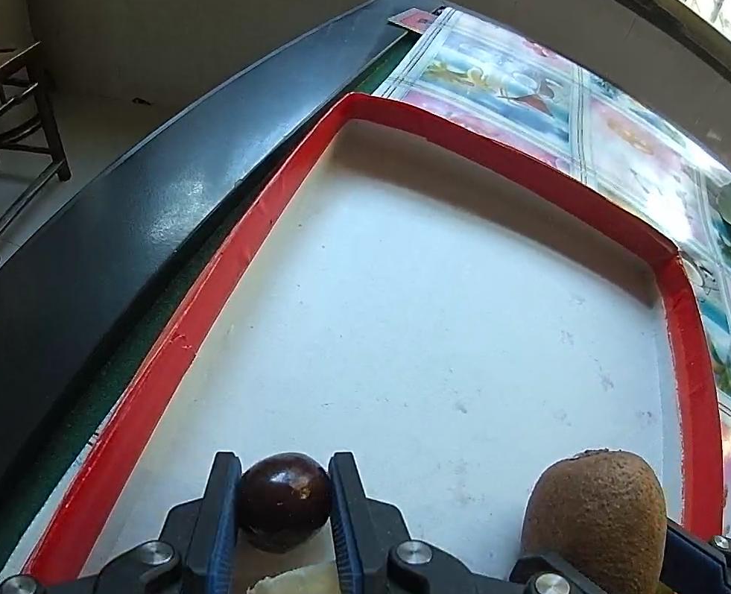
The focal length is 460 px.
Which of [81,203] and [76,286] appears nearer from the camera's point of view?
[76,286]

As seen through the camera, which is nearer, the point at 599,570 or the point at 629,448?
the point at 599,570

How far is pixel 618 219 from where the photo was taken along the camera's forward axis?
8.39 inches

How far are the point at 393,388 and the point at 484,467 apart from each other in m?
0.040

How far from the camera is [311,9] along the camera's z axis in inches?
41.74

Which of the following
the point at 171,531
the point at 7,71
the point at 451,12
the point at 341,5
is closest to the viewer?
the point at 171,531

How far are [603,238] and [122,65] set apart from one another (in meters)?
1.624

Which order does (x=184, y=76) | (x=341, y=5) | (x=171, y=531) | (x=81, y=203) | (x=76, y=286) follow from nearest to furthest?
1. (x=171, y=531)
2. (x=76, y=286)
3. (x=81, y=203)
4. (x=341, y=5)
5. (x=184, y=76)

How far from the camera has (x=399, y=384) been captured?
149mm

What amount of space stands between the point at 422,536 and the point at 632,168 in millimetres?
334

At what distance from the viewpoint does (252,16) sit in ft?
3.610

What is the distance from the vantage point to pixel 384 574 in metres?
0.068

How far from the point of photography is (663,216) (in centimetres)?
29.0

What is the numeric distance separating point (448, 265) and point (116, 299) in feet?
0.424

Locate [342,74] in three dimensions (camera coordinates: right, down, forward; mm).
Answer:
(-10, -147, 277)

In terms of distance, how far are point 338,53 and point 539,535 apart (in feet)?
1.036

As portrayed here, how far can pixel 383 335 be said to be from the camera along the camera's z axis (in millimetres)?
159

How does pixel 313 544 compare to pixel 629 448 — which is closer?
pixel 313 544

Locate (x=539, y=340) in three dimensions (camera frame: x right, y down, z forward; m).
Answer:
(0.071, 0.016, 0.177)

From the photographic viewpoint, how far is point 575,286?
20.3 cm

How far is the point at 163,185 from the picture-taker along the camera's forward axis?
0.595 feet

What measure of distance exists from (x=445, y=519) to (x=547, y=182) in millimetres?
168

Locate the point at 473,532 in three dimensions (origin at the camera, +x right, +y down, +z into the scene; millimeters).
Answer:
(35, 69, 124)
